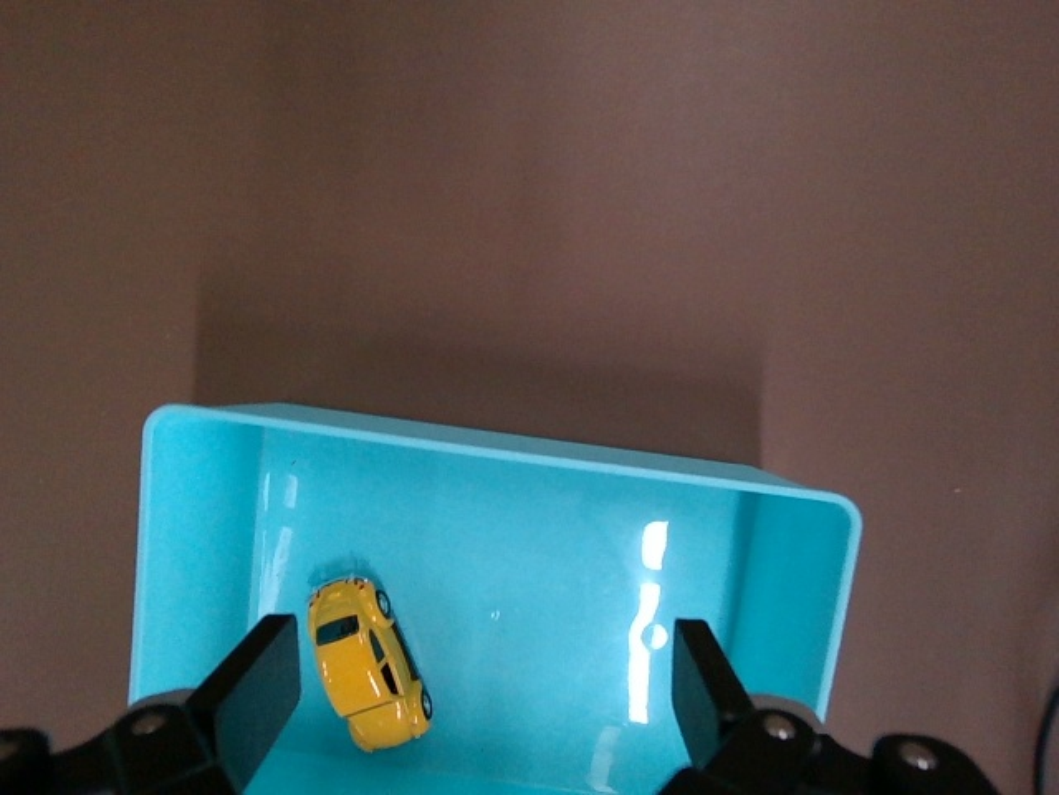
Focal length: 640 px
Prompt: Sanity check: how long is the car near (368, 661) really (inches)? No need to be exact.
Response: About 4 inches, I think.

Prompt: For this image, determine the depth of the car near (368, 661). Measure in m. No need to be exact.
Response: It's 0.36 meters away.

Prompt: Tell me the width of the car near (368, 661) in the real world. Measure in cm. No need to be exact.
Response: Somewhere near 5 centimeters.

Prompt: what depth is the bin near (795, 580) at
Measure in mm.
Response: Close to 326 millimeters.

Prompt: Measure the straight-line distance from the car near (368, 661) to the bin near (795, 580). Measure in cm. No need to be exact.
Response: They're about 24 centimeters apart.

